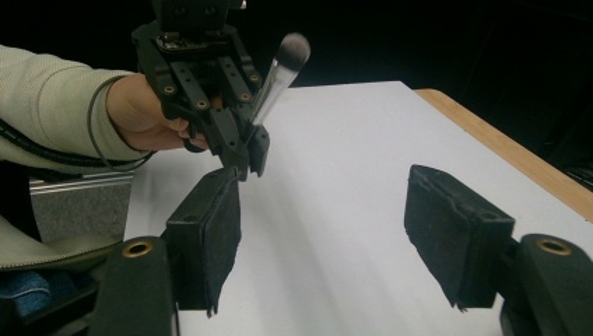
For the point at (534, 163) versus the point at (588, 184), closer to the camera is the point at (534, 163).
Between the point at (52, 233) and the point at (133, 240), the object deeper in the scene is the point at (52, 233).
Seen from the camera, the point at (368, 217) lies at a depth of 34 cm.
